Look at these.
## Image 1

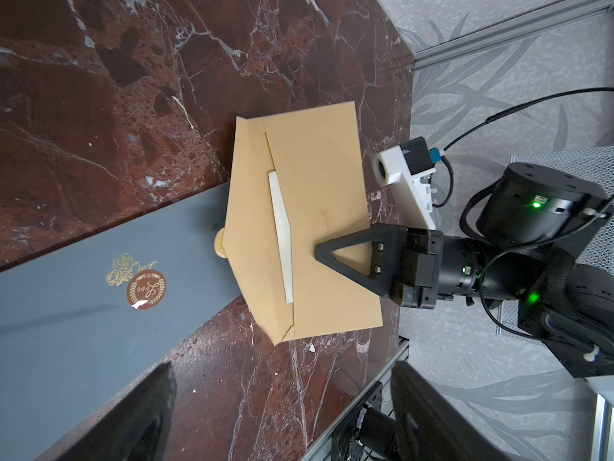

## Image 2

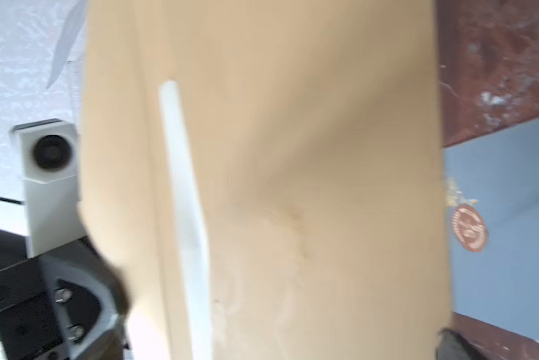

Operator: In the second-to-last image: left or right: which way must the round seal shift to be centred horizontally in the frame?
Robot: right
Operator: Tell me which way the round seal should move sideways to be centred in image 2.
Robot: left
